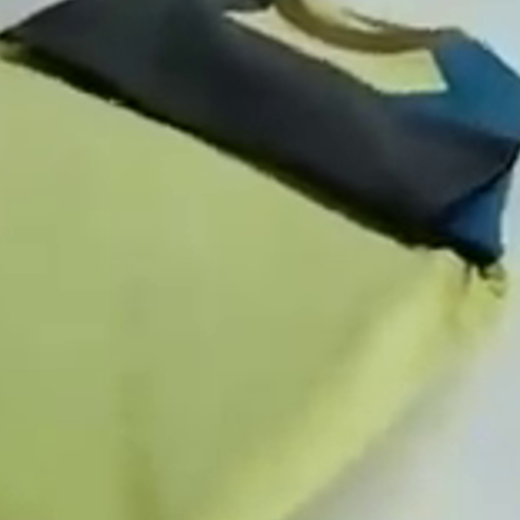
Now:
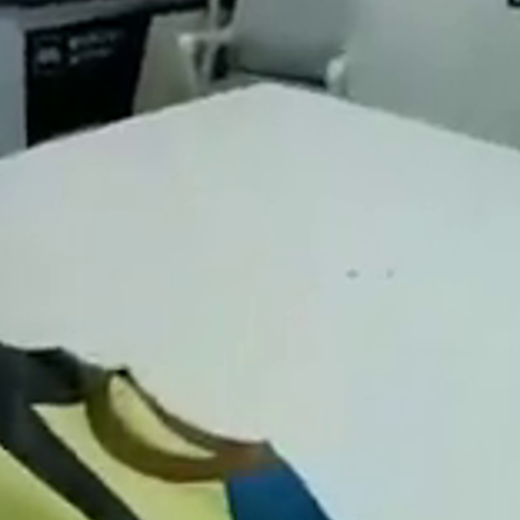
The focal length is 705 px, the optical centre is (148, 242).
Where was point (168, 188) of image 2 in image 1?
out of view
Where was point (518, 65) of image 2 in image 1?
out of view
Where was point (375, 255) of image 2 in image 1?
out of view
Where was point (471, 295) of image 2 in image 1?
out of view
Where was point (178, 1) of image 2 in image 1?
out of view
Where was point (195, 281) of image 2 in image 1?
out of view
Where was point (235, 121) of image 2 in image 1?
out of view
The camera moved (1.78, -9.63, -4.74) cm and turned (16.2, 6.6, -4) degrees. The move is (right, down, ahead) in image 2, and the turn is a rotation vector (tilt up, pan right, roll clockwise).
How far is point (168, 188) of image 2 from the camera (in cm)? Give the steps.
Same point in image 1: out of view, so can't triangulate
Depth ≈ 83.5 cm
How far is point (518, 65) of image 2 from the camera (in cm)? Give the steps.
Same point in image 1: out of view, so can't triangulate
Depth ≈ 239.3 cm
